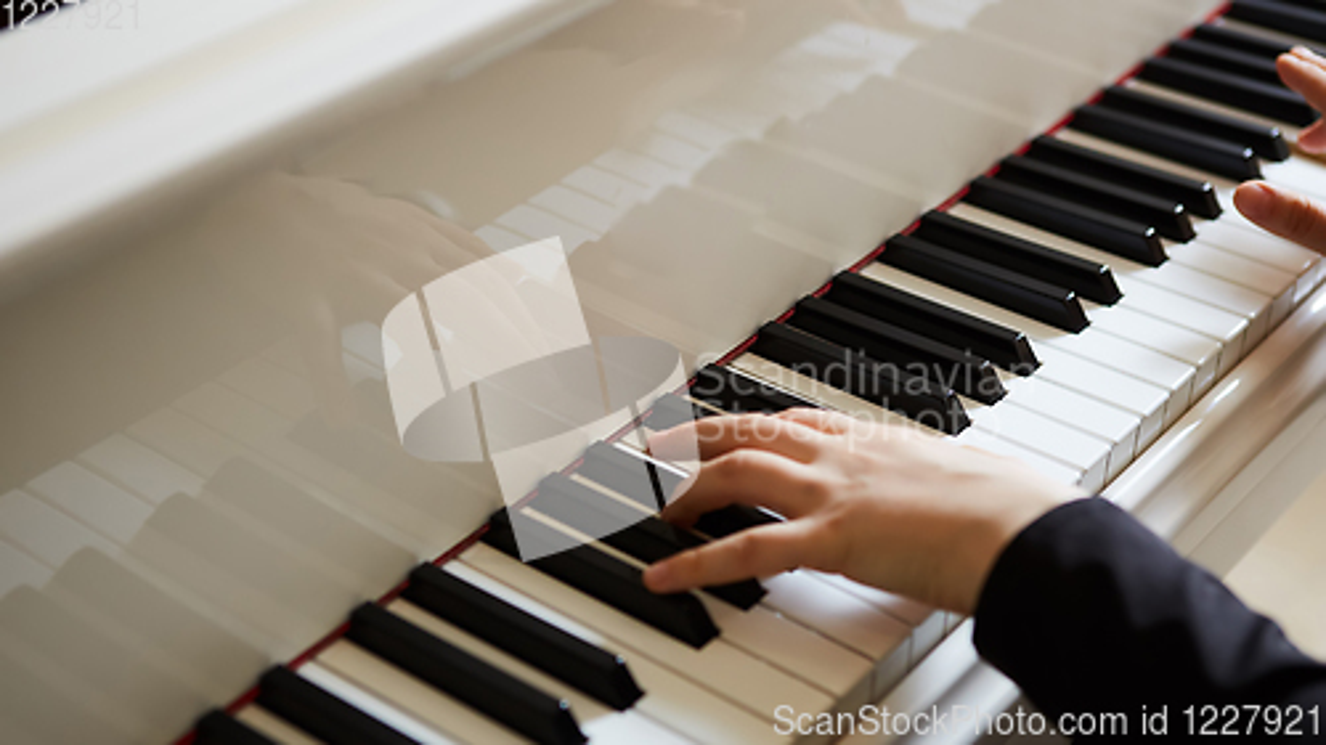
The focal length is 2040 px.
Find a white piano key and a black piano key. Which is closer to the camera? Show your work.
White piano key: at (879, 414), depth ≈ 76.9 cm
Black piano key: at (523, 637), depth ≈ 67.3 cm
Compare the depths: 67.3 < 76.9
Closer to the camera: black piano key
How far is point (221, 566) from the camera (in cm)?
64.3
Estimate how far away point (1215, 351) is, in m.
0.807
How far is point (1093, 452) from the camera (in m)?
0.746
